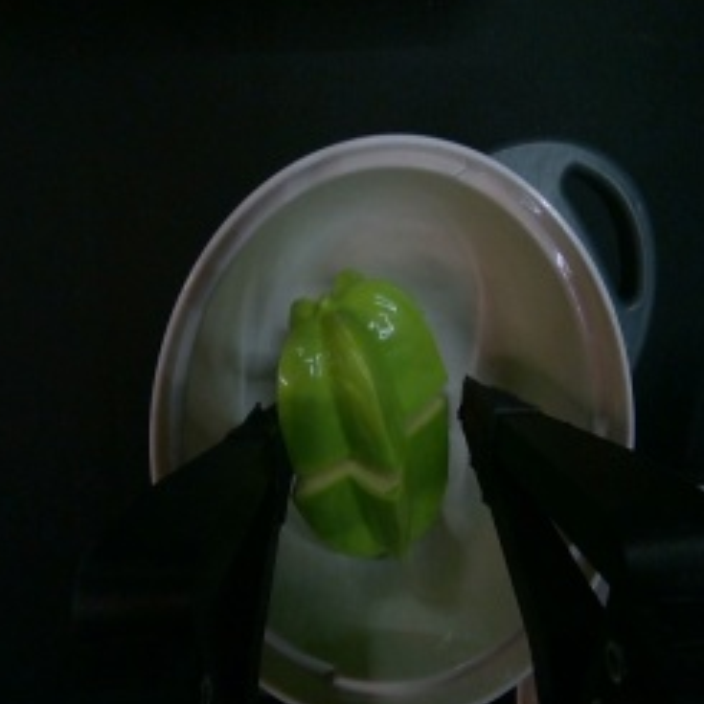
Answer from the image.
Between the surface at [33, 550] and the surface at [268, 156], which is nearer the lens? Answer in JSON. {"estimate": "surface at [268, 156]"}
How far away does the surface at [676, 47] sit from the point where this was shot? In centimetres, please. Answer in JSON. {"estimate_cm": 15.1}
how far away is the surface at [33, 550] from the surface at [676, 47]
In centimetres, please. Answer in JSON. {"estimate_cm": 27.3}
Which is nearest the camera out of the surface at [170, 601] and the surface at [10, 570]? Answer in JSON. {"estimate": "surface at [170, 601]"}
Measure the straight-line distance from the surface at [268, 156] to the surface at [656, 294]. In centimetres, please. Answer in JSON. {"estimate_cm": 14.3}
Distance from the surface at [170, 601] to the surface at [10, 570]? In centimetres, please. Answer in JSON. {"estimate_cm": 15.7}
distance from camera to the surface at [656, 294]? In centimetres, please. Answer in JSON. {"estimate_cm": 16.1}
In this picture, how far from the camera is the surface at [691, 441]? In centimetres, please. Answer in JSON. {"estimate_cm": 16.8}
